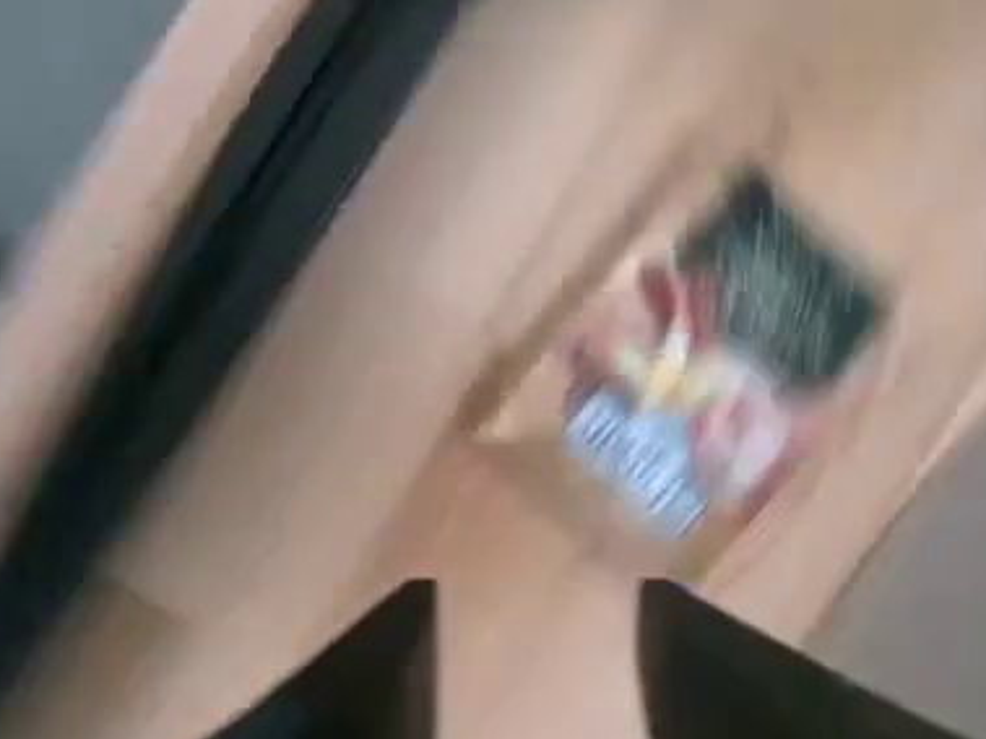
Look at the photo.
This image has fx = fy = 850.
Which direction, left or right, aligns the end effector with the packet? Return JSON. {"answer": "right"}
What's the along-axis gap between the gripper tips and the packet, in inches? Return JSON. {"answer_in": 2.5}
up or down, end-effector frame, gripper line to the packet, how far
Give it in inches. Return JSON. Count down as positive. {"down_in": -0.4}
